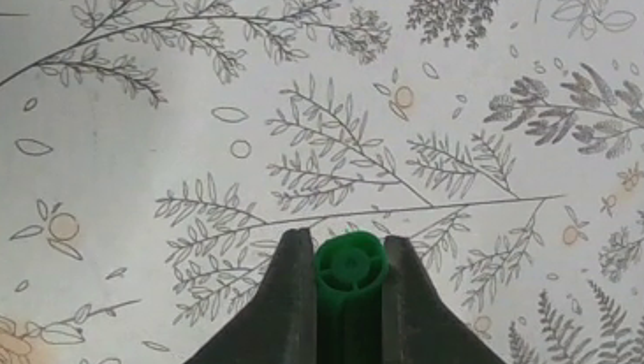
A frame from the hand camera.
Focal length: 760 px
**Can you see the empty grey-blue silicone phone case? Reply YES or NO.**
NO

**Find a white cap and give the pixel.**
white cap not visible

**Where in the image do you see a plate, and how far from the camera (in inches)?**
not in the image

